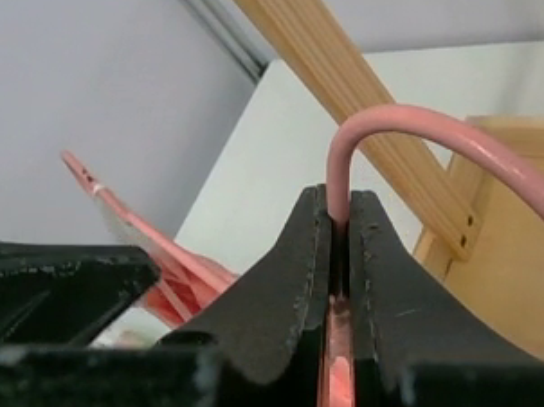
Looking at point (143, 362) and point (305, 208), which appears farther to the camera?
point (305, 208)

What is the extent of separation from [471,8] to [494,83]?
3.48 inches

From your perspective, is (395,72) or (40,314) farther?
(395,72)

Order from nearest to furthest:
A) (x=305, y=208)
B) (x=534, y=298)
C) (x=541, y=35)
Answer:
(x=305, y=208) < (x=534, y=298) < (x=541, y=35)

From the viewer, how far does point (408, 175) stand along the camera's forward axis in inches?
22.35

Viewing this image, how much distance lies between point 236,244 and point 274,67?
30.8 cm

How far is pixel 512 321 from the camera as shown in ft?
1.957

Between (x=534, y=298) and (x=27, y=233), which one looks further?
(x=27, y=233)

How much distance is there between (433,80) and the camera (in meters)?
0.835

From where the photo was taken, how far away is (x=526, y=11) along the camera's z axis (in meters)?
0.725

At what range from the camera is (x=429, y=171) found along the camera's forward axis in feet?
1.938

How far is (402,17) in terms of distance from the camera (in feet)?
2.699

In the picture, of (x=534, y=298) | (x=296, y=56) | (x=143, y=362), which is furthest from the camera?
(x=534, y=298)

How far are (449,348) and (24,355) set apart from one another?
0.047 metres

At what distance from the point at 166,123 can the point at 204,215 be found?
137 mm

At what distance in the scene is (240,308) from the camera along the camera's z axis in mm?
90

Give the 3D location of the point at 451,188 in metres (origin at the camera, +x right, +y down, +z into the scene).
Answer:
(0.161, -0.014, 0.620)

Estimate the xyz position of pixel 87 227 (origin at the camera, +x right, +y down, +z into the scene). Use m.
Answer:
(-0.225, 0.029, 0.896)

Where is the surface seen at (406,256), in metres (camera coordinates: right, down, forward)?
(0.021, 0.008, 0.108)

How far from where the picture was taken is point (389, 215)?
0.737 m

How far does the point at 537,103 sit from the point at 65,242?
0.573 m

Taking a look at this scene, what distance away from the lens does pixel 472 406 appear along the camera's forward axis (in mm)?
39

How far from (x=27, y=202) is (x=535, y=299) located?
56.8cm
